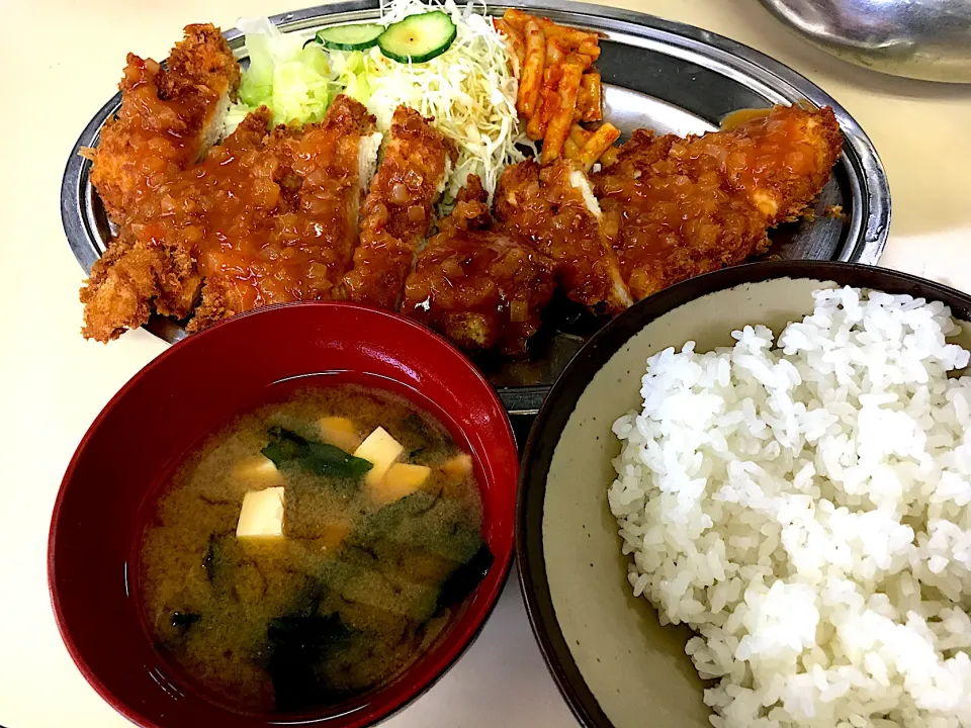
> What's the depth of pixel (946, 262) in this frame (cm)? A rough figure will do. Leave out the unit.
29
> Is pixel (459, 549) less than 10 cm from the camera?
no
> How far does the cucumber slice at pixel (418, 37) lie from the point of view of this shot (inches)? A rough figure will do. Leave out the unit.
13
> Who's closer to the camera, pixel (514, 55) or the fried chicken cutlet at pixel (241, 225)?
fried chicken cutlet at pixel (241, 225)
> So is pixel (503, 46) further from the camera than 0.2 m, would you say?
yes
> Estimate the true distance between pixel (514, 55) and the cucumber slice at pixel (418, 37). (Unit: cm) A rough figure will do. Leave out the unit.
4
